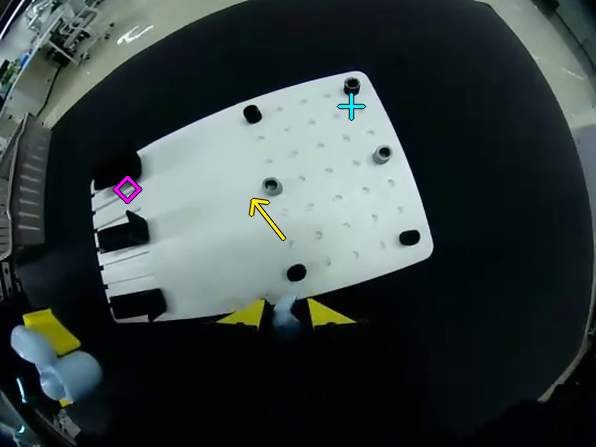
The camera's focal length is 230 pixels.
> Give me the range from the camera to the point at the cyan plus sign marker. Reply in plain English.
The camera depth at the point at the cyan plus sign marker is 16.1 cm.
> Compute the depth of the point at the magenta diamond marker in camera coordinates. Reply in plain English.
The point at the magenta diamond marker lies at roughly 17.5 cm from the camera.
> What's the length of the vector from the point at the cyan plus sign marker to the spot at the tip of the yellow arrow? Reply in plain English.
The direct distance between the point at the cyan plus sign marker and the spot at the tip of the yellow arrow works out to 10.4 cm.
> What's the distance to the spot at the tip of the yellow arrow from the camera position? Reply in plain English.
The camera is separated from the spot at the tip of the yellow arrow by 16.4 cm.
